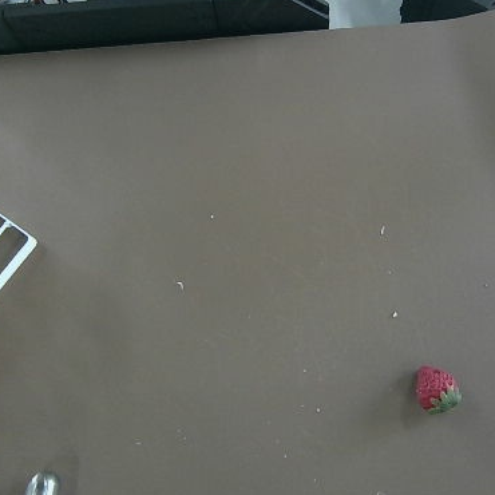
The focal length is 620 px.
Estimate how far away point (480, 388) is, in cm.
49.1
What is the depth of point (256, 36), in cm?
59.6
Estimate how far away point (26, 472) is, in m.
0.468
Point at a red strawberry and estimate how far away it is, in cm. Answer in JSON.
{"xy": [439, 393], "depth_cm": 46.2}
